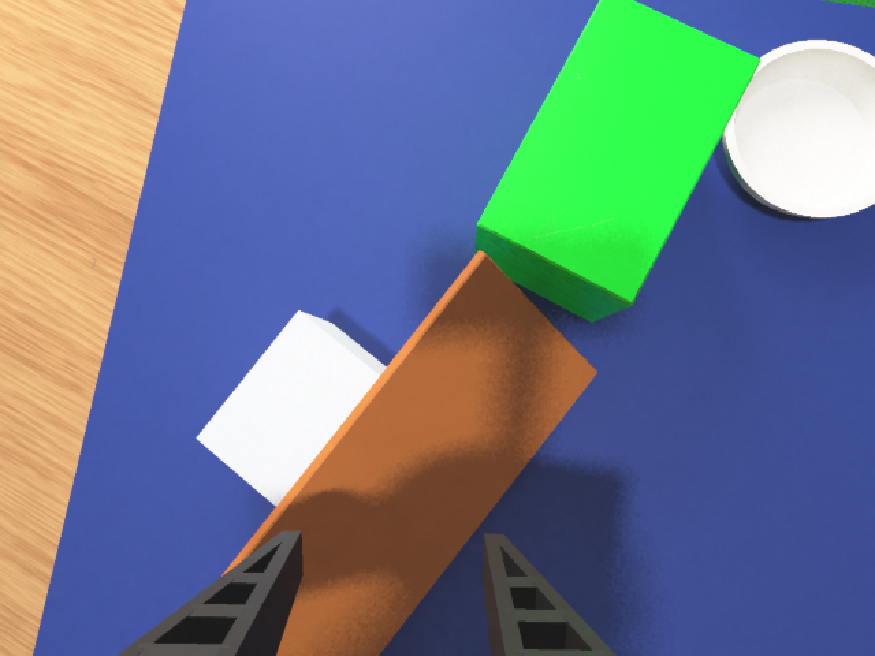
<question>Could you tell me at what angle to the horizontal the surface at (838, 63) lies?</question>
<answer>70°</answer>
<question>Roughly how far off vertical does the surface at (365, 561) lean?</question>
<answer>48°</answer>
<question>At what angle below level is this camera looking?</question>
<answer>84°</answer>
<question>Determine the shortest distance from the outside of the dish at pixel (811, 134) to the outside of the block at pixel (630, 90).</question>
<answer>0.6 cm</answer>
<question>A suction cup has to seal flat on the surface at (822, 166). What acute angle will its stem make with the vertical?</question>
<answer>0°</answer>
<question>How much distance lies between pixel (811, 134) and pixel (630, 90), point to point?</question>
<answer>9.6 cm</answer>
